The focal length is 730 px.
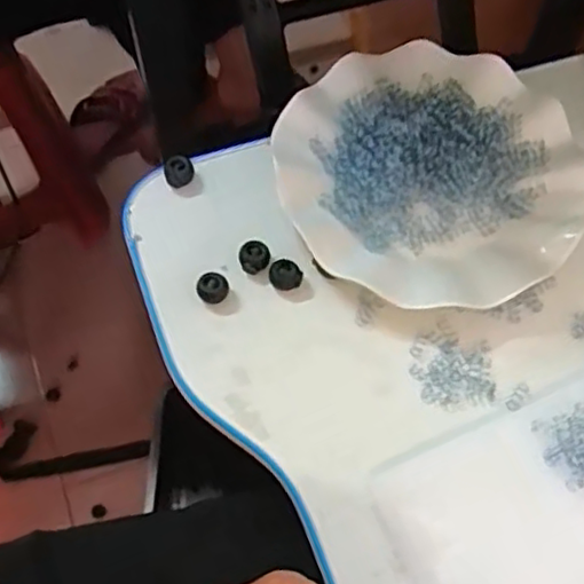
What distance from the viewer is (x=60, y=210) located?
1.091 m

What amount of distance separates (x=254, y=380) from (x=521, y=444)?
147 mm

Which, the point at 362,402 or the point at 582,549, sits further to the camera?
the point at 362,402

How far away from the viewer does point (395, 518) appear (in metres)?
0.364

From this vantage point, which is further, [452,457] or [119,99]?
[119,99]

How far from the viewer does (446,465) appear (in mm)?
374

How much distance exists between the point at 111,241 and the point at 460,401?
81.9 centimetres

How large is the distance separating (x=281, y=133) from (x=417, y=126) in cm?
8.3

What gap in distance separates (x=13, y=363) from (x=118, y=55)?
59.2 centimetres

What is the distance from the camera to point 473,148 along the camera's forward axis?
0.453m

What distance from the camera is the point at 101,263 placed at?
1120mm

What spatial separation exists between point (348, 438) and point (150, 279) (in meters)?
0.147

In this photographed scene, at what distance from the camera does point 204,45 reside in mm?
1070

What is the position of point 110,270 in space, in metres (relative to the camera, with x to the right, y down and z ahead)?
(-0.276, -0.030, 1.125)

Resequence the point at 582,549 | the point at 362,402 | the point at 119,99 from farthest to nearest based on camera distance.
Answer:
1. the point at 119,99
2. the point at 362,402
3. the point at 582,549

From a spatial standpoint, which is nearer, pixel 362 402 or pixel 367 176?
pixel 362 402

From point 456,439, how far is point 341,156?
0.185 m

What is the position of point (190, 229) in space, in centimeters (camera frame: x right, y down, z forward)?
(-6.0, -3.6, 43.9)

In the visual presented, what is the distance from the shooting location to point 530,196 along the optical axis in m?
0.446

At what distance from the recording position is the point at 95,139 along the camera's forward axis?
1311 mm

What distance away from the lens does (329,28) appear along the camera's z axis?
2.060 ft

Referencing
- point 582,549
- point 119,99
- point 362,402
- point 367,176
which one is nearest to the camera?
point 582,549

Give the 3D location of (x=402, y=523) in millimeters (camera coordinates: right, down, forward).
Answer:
(57, 119, 363)
